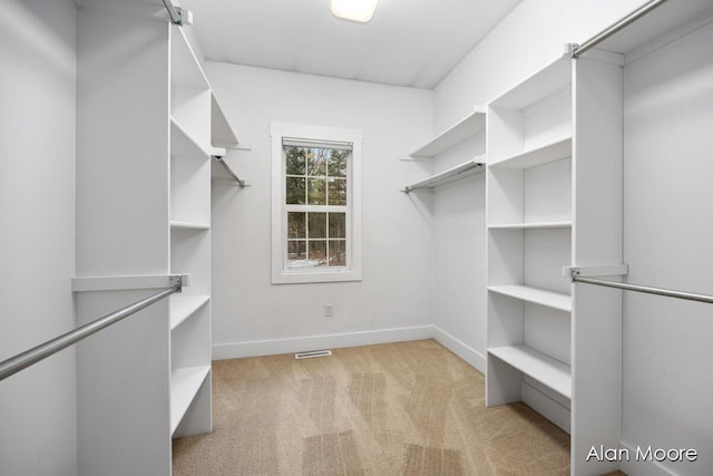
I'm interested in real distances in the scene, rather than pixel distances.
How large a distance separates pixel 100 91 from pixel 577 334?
2.27m

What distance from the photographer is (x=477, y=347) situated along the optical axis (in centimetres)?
263

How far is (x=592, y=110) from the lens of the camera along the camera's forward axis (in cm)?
146

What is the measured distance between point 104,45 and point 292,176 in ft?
6.70

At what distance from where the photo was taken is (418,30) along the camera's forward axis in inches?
95.5

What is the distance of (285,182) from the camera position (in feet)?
10.3

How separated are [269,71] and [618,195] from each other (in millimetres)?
2963

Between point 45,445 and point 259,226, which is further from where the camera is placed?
point 259,226

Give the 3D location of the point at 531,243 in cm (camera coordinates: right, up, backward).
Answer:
(119, -4, -206)

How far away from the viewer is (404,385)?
92.0 inches

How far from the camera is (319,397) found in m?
2.17

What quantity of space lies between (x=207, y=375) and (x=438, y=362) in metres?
1.89

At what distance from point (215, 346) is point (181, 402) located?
4.94ft

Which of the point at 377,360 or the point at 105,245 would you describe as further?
the point at 377,360

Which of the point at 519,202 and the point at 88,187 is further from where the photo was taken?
the point at 519,202

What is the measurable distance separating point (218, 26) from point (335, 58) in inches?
38.7

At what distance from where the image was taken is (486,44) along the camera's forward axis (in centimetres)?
248

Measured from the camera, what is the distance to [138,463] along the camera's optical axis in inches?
45.8

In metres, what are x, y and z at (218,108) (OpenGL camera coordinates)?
(-0.91, 0.85, -2.01)

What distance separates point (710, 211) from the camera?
121 cm

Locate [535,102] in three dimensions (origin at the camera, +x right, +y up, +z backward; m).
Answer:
(1.15, 0.87, -1.95)

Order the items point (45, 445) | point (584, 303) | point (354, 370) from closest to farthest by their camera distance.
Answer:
point (45, 445) < point (584, 303) < point (354, 370)

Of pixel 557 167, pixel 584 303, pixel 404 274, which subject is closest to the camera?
pixel 584 303
